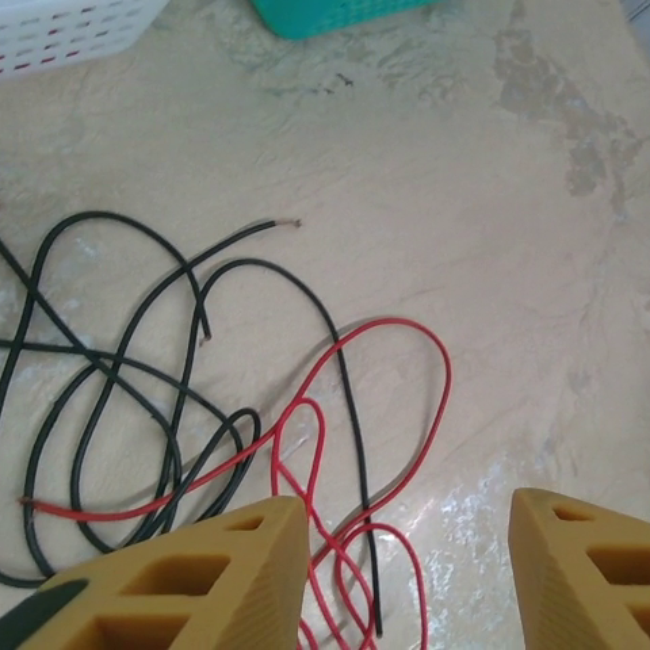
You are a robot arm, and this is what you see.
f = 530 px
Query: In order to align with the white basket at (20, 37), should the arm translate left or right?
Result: left
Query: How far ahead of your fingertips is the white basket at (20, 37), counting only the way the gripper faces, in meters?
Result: 0.147
